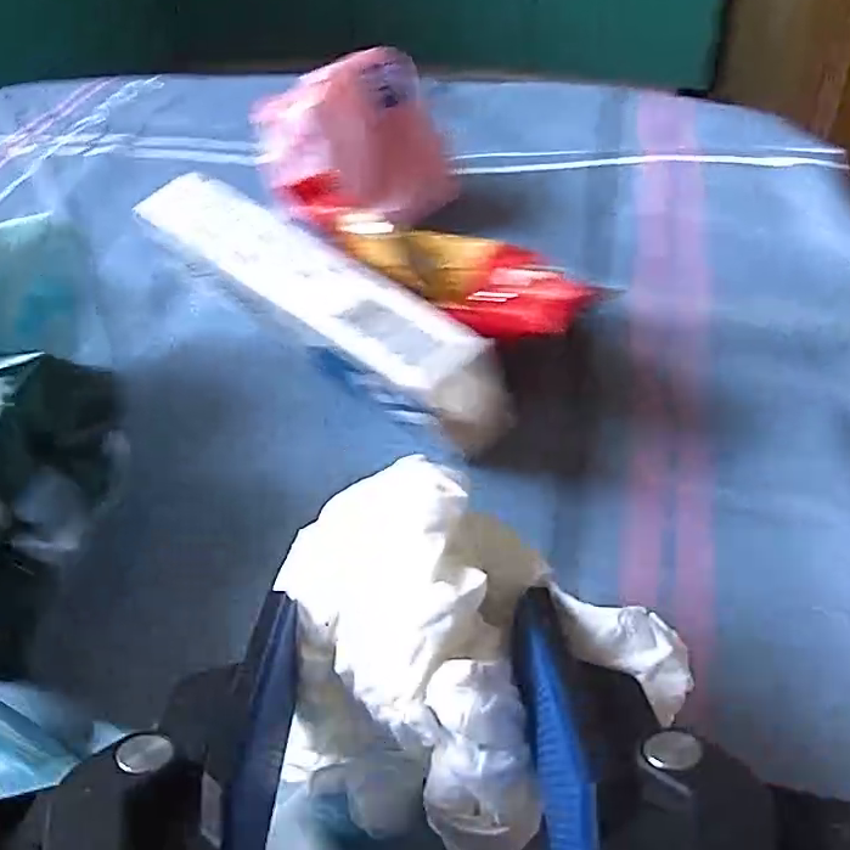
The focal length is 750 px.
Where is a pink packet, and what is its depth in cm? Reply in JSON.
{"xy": [352, 119], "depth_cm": 24.8}
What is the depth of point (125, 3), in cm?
130.0
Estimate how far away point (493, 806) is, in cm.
9.8
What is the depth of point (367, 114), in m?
0.25
